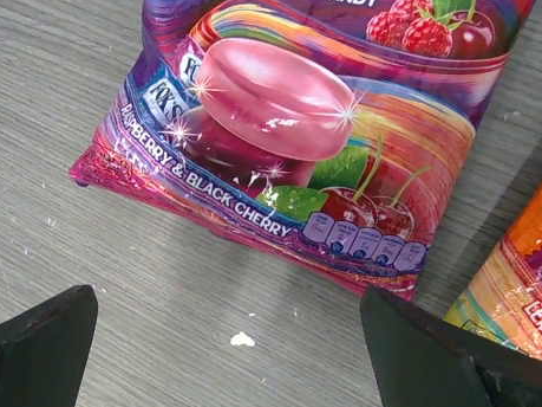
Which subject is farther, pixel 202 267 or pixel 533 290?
pixel 202 267

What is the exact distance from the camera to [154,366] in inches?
8.21

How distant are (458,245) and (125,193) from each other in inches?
4.88

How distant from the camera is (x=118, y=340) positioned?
21.2cm

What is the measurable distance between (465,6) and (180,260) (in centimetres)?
13.7

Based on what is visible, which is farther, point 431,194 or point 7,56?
point 7,56

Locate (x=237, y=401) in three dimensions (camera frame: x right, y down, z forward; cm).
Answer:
(-1.5, 8.8, 19.9)

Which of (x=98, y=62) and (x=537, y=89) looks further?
(x=98, y=62)

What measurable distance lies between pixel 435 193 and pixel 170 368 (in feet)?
0.449

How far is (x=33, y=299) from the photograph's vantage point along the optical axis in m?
0.222

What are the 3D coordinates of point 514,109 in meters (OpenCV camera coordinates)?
(0.079, -0.030, 0.160)

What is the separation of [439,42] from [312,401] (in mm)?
142

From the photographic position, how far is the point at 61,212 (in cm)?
21.0

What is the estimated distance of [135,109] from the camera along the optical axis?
163 mm

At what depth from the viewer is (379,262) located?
0.164m

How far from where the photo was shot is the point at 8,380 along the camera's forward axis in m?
0.087

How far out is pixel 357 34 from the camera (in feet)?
0.474

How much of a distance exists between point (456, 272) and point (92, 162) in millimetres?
138

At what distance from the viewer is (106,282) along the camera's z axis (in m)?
0.209

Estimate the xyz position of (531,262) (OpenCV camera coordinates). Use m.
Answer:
(0.079, 0.018, 0.146)

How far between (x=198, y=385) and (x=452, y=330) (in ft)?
0.443
